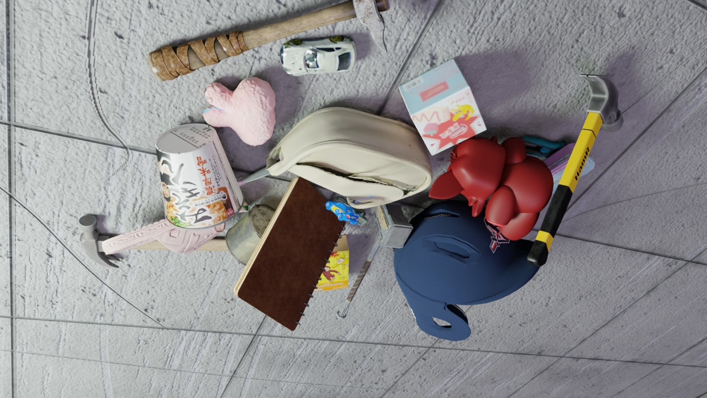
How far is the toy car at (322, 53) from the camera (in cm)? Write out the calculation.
Opposite edges: (280, 58), (356, 53)
Physical size across the line of sight ≈ 10.5 cm
Apparent size = √((356 - 280)² + (58 - 53)²) = 76 px
Focal length ≈ 510 px
Distance = focal length · physical size / apparent size = 510 · 10.5 / 76 = 70.5 cm
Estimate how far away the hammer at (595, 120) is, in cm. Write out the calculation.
Opposite edges: (596, 75), (541, 266)
Physical size across the line of sight ≈ 31.2 cm
Apparent size = √((596 - 541)² + (266 - 75)²) = 199 px
Distance = focal length · physical size / apparent size = 510 · 31.2 / 199 = 80.0 cm
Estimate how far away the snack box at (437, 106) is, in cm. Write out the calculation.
Opposite edges: (425, 71), (461, 142)
Physical size across the line of sight ≈ 11.9 cm
Apparent size = √((461 - 425)² + (142 - 71)²) = 80 px
Distance = focal length · physical size / apparent size = 510 · 11.9 / 80 = 75.9 cm
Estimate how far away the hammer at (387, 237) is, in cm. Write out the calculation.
Opposite edges: (383, 205), (344, 317)
Physical size across the line of sight ≈ 23.1 cm
Apparent size = √((383 - 344)² + (317 - 205)²) = 119 px
Distance = focal length · physical size / apparent size = 510 · 23.1 / 119 = 99.0 cm
